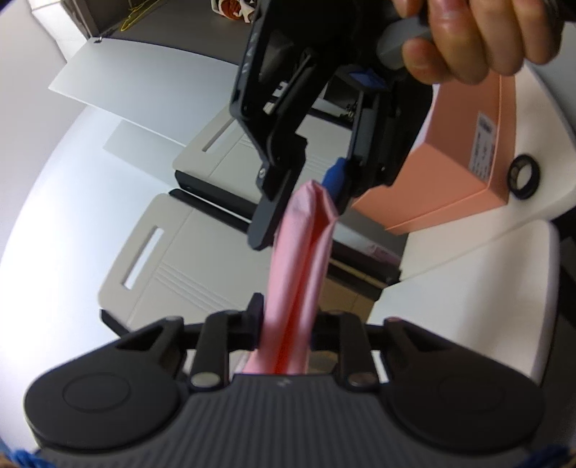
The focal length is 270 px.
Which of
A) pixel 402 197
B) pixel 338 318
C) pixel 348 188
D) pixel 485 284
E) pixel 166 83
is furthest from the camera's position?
pixel 166 83

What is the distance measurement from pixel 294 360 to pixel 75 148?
2.193 metres

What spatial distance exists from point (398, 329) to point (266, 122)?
0.105m

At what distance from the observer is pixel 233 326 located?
0.346ft

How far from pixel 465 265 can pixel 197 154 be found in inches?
21.80

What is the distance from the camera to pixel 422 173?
26.5 cm

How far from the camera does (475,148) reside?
0.698 ft

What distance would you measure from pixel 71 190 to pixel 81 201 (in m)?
0.163

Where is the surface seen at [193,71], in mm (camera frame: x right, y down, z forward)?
(-335, -609, 783)

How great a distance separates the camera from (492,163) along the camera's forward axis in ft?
0.693

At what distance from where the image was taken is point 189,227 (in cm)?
53.3

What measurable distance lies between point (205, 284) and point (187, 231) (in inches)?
4.75

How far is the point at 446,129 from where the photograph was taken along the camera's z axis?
0.215 metres

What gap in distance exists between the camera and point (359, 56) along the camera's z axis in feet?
0.342

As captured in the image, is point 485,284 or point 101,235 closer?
point 485,284

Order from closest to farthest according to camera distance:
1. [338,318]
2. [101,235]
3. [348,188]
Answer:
[338,318] → [348,188] → [101,235]

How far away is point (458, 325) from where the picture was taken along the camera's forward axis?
0.719 feet

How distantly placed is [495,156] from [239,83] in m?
0.268

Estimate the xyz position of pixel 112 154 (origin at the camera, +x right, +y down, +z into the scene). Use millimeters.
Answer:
(-1158, -569, 1449)

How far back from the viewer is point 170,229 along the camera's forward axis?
532mm

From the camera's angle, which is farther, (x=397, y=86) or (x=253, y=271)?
(x=253, y=271)

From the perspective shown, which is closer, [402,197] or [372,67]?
[372,67]

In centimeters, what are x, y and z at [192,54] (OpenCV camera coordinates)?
(-35.8, -71.0, 79.6)
